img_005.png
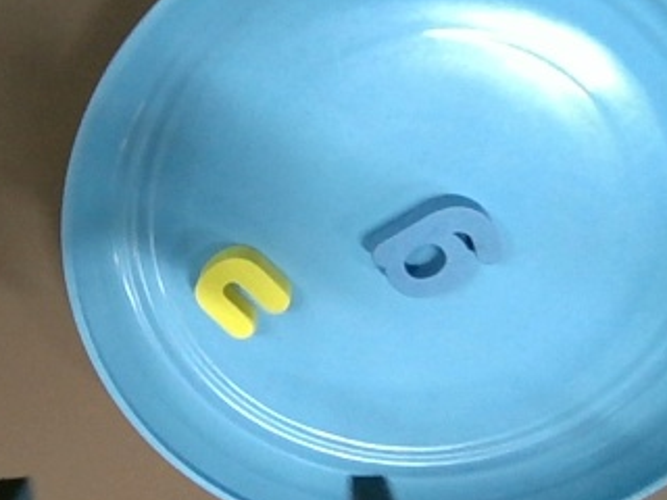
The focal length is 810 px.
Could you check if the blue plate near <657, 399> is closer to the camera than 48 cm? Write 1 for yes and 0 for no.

1

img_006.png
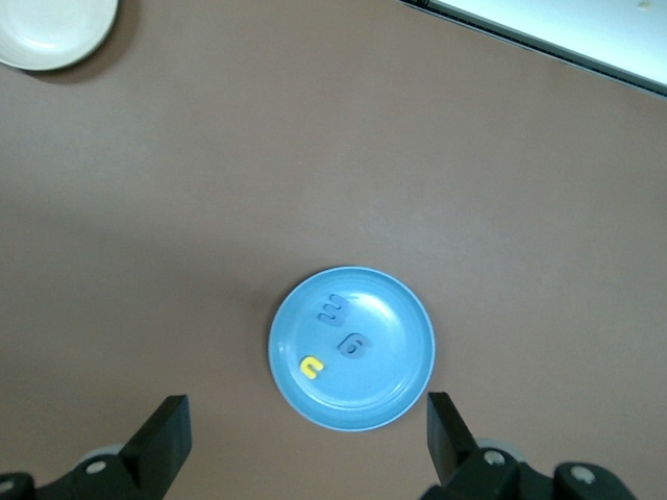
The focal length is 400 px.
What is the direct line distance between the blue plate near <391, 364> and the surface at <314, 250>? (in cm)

17.0 cm

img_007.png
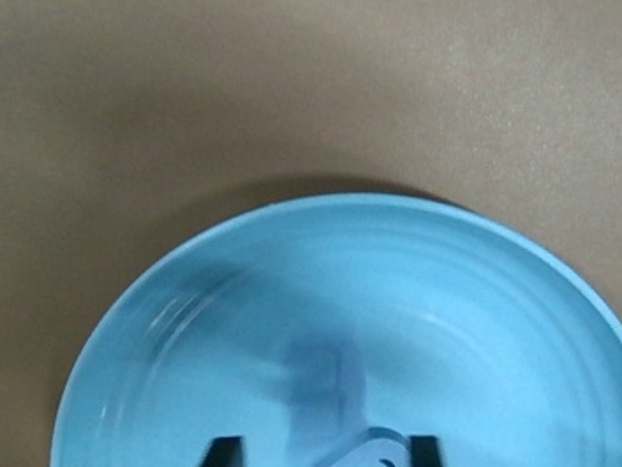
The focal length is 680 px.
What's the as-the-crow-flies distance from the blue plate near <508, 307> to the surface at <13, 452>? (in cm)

18.0 cm

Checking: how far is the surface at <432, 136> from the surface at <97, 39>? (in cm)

11.1 cm

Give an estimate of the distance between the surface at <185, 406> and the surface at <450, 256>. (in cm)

10.2 cm

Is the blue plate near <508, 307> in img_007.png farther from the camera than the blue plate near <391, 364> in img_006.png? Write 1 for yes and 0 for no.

0

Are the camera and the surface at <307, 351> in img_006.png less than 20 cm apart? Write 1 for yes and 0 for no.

0

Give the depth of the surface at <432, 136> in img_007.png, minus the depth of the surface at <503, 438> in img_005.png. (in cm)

-4.1 cm

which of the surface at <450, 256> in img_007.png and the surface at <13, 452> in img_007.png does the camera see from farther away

the surface at <13, 452> in img_007.png

